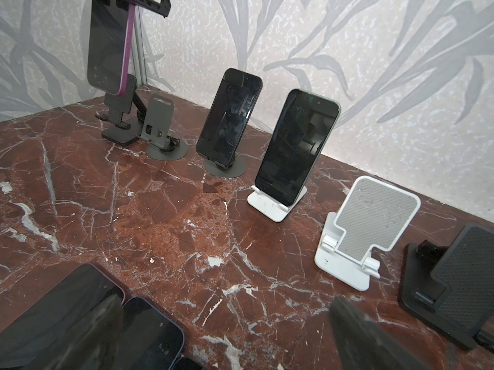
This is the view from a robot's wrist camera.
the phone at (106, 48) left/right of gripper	left
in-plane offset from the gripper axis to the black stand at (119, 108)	left: 0.212 m; up: 0.032 m
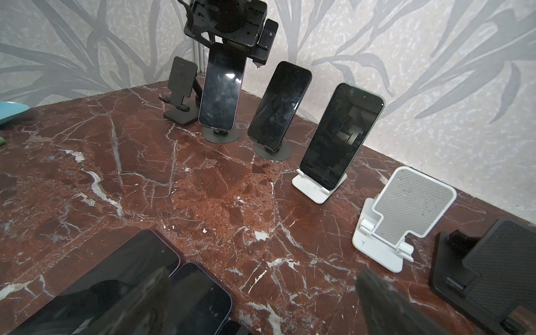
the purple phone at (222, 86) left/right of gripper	left
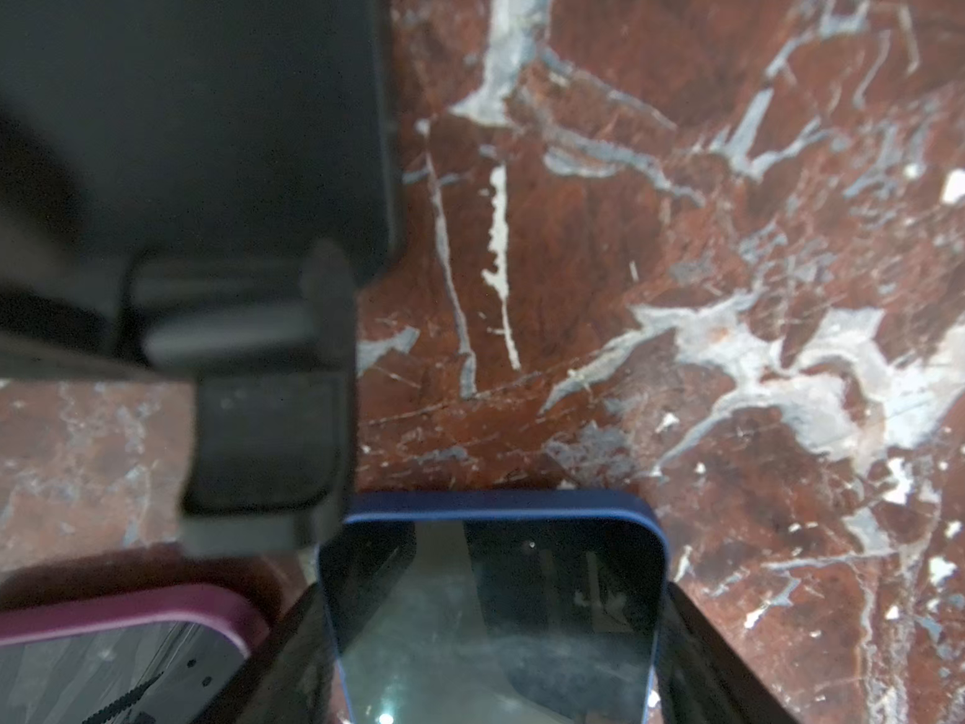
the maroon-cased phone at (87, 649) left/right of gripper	left
